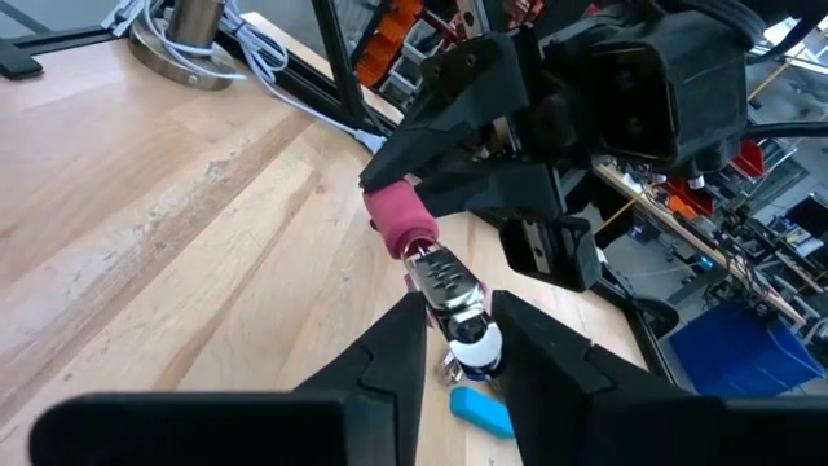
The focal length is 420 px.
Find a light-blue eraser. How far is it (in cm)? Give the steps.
Pixel: (475, 408)
Opposite edges: (476, 425), (490, 397)
Size in pixels = √((490 − 476)² + (425 − 397)²) = 31 px
Actual size ≈ 2.5 cm
Distance = focal length × actual size / size in pixels = 420 × 2.5 / 31 = 33.9 cm
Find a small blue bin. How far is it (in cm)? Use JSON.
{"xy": [743, 355], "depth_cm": 269.5}
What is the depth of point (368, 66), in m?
2.593
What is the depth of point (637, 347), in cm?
59.1
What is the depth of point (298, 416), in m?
0.035
